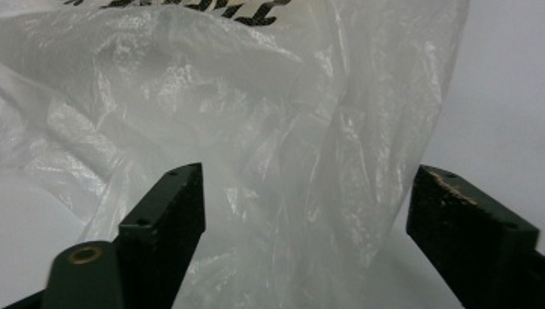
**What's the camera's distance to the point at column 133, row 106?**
approximately 17.4 cm

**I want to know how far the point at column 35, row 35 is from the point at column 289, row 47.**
approximately 15.3 cm

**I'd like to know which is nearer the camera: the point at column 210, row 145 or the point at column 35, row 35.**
the point at column 210, row 145

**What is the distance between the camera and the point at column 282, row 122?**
approximately 16.3 cm

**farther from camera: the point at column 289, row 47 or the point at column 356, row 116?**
the point at column 289, row 47

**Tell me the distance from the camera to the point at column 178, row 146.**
approximately 16.5 cm

